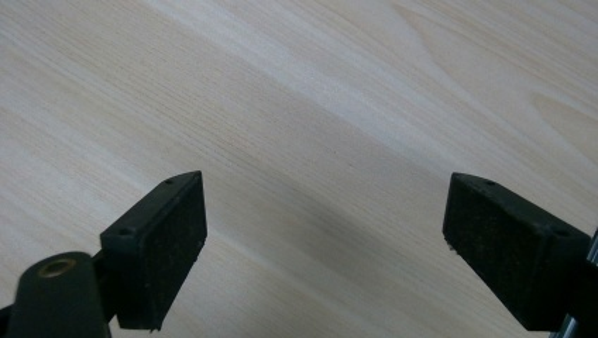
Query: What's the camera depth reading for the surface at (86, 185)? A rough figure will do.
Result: 6 in
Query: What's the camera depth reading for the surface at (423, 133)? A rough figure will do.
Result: 6 in
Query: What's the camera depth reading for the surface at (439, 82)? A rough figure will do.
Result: 6 in
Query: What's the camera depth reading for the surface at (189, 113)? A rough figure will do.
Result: 6 in
